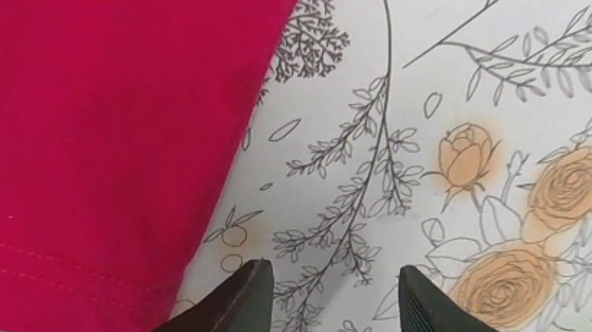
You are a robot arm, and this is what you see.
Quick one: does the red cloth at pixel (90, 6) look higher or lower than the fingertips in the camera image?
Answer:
higher
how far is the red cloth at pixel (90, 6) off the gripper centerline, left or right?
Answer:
4.9 cm left
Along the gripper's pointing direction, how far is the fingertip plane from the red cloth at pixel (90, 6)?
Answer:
2.3 cm
